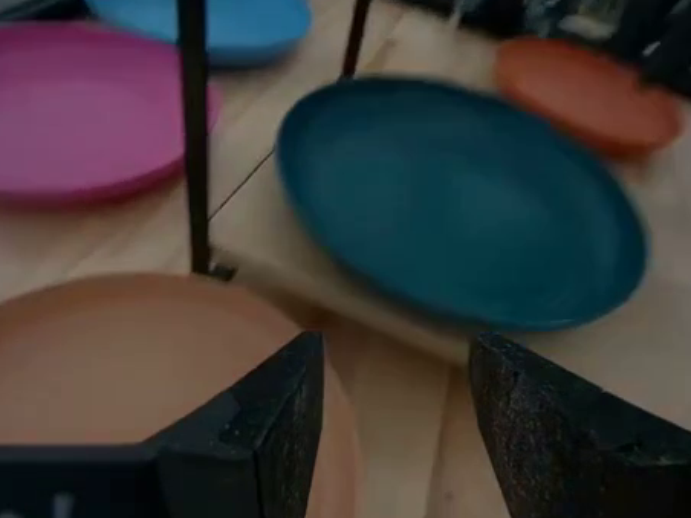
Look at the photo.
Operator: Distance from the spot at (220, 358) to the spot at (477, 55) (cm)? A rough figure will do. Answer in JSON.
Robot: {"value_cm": 49}
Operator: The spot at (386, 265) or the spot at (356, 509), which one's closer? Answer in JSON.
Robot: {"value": "spot at (356, 509)"}
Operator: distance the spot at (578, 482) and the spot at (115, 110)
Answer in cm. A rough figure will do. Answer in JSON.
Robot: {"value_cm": 37}
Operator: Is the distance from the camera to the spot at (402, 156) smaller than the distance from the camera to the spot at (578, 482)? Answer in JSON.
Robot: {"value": false}
